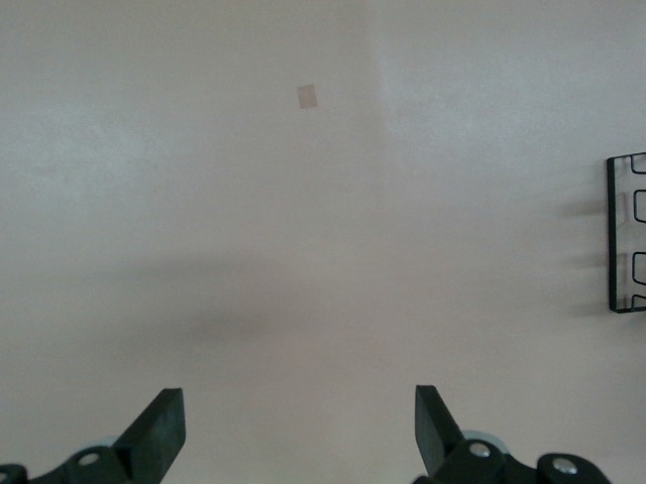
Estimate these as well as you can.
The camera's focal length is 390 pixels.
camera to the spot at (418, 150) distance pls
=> 542 millimeters
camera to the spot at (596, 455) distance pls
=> 609 millimeters
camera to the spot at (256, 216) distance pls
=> 560 millimeters
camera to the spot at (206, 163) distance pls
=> 549 millimeters
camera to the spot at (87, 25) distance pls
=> 523 millimeters
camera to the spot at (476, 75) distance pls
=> 524 millimeters
